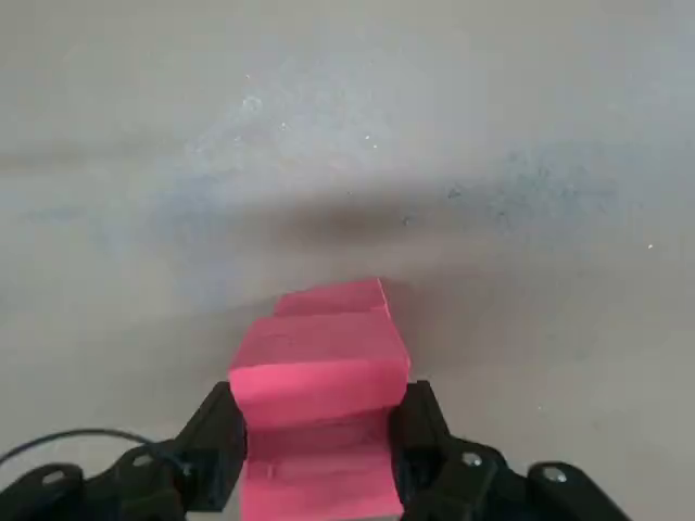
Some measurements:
### Give me the direct distance from the surface at (586, 94) to the surface at (568, 357). Use cm. Tell me briefly.
The straight-line distance between the surface at (586, 94) and the surface at (568, 357) is 16.4 cm.

### Estimate the real-world distance between the surface at (141, 304) and the surface at (408, 78). Use cm. Tell me briefly.
Taking depth into account, the surface at (141, 304) and the surface at (408, 78) are 21.0 cm apart.

### Along the viewing direction, how far away is the surface at (632, 458)? Use cm. Tell me briefly.
From the lens, the surface at (632, 458) is about 29.3 cm away.

### Can you tell how far the surface at (586, 94) is from the camera? Use cm. Tell me briefly.
Relative to the camera, the surface at (586, 94) sits at a depth of 24.2 cm.

### Depth reading at the surface at (420, 373)? Use cm. Tell me briefly.
Relative to the camera, the surface at (420, 373) sits at a depth of 27.5 cm.

